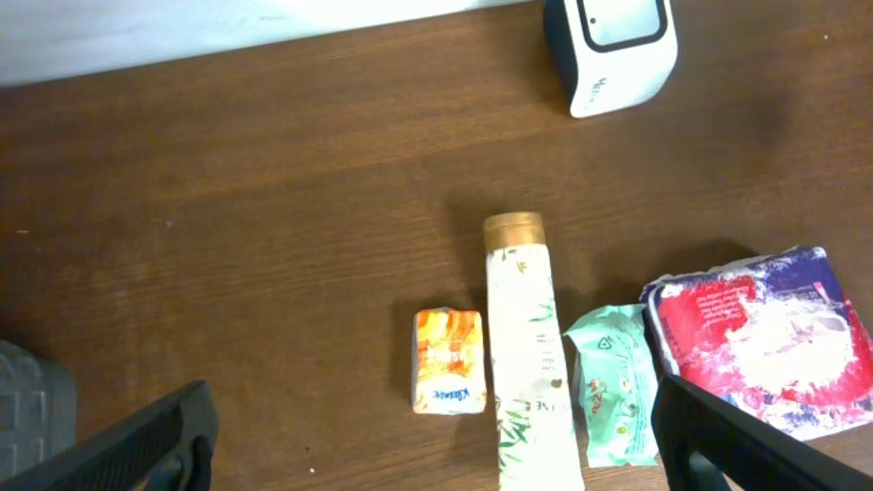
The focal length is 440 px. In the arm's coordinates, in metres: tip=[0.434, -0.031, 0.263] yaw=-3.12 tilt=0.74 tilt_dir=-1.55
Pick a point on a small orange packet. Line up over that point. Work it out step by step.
Small orange packet: at (450, 389)
Going straight down, the gripper lands at: (436, 385)
Gap right in the image ~ 0.011 m
Gap up in the image ~ -0.002 m
Image right, in the arm's axes = (cos(yaw), sin(yaw)) = (cos(-3.12), sin(-3.12)) = (-1.000, -0.022)
Image up, in the arm's axes = (-sin(yaw), cos(yaw)) = (0.022, -1.000)
Move = gap right * image right + gap up * image up = 0.011 * (-1.000, -0.022) + (-0.002) * (0.022, -1.000) = (-0.011, 0.002) m
New position = tip + move = (0.434, -0.031) + (-0.011, 0.002) = (0.423, -0.029) m
Length of the move = sqrt((-0.011)**2 + 0.002**2) = 0.011 m
Already lined up (within 0.02 m)? 0.011 < 0.02, so yes
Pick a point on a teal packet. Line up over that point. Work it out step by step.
Teal packet: at (614, 374)
Going straight down, the gripper lands at: (436, 385)
Gap right in the image ~ 0.126 m
Gap up in the image ~ 0.009 m
Image right, in the arm's axes = (cos(yaw), sin(yaw)) = (cos(-3.12), sin(-3.12)) = (-1.000, -0.022)
Image up, in the arm's axes = (-sin(yaw), cos(yaw)) = (0.022, -1.000)
Move = gap right * image right + gap up * image up = 0.126 * (-1.000, -0.022) + 0.009 * (0.022, -1.000) = (-0.126, -0.012) m
New position = tip + move = (0.434, -0.031) + (-0.126, -0.012) = (0.308, -0.043) m
Length of the move = sqrt((-0.126)**2 + (-0.012)**2) = 0.127 m
Already lined up (within 0.02 m)? 0.127 >= 0.02, so no
